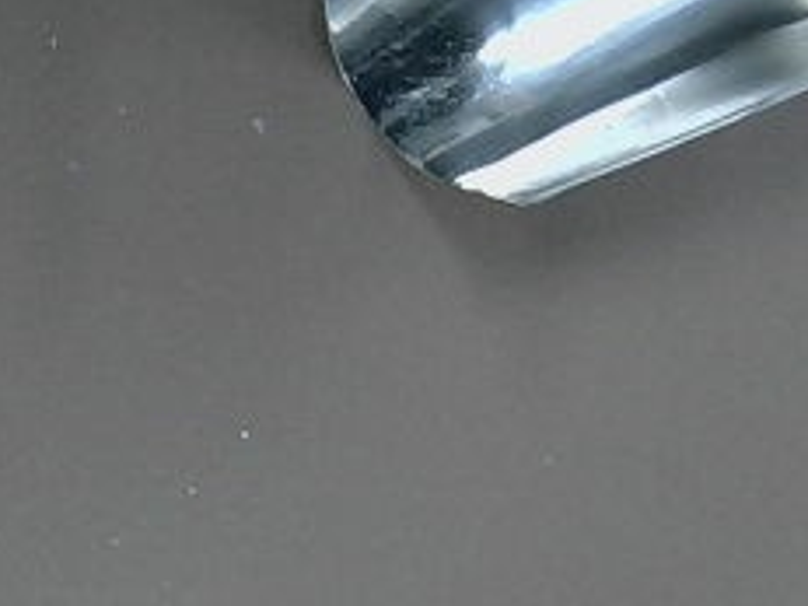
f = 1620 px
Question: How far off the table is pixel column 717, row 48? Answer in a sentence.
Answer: Pixel column 717, row 48 is 2.4 cm above the table.

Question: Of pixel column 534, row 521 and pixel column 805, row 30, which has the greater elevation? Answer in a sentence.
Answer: Of pixel column 534, row 521 and pixel column 805, row 30, pixel column 805, row 30 is higher.

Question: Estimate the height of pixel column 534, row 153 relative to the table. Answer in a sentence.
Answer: Measured up from the table, pixel column 534, row 153 is at 1.7 cm.

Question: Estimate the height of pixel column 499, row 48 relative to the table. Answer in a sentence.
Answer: Measured up from the table, pixel column 499, row 48 is at 1.7 cm.

